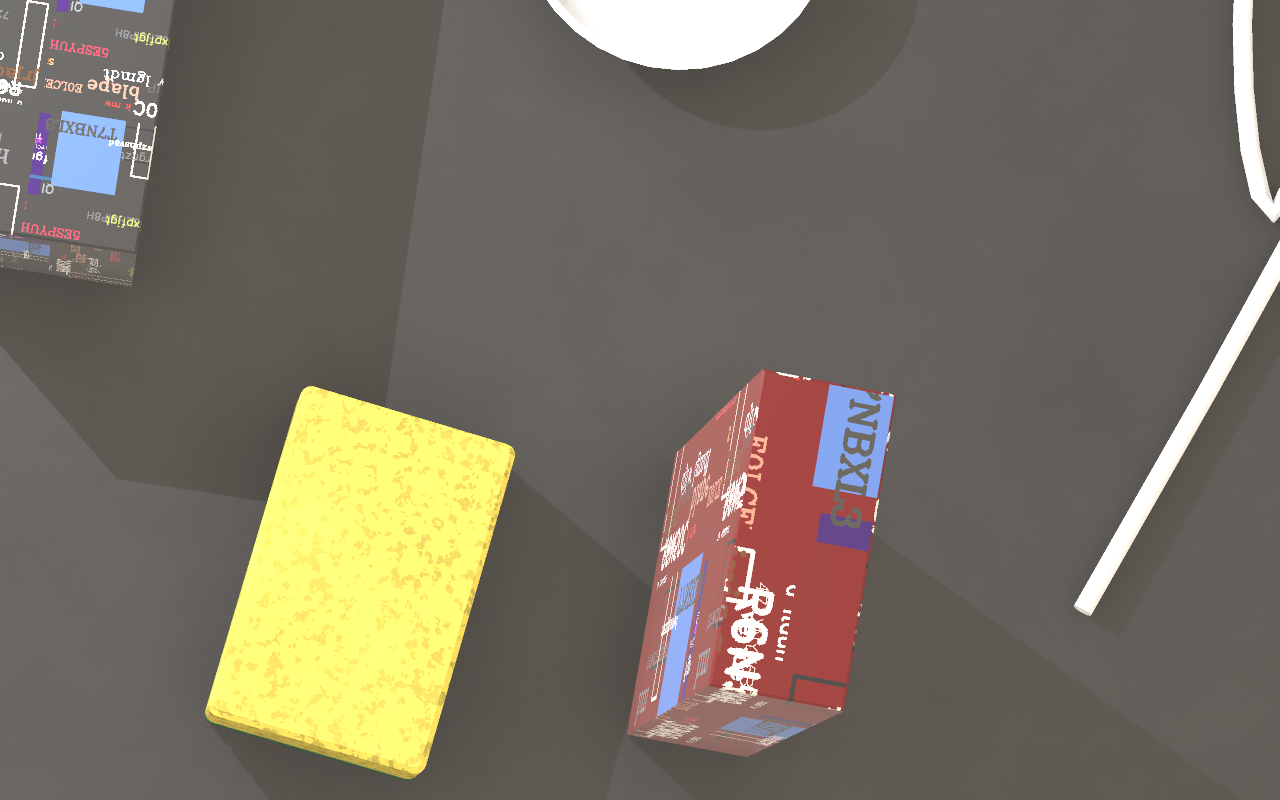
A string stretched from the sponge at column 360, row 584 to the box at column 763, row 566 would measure nineteen centimetres.
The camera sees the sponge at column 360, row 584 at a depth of one hundred fifty-eight centimetres.
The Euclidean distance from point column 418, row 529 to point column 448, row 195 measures twelve centimetres.
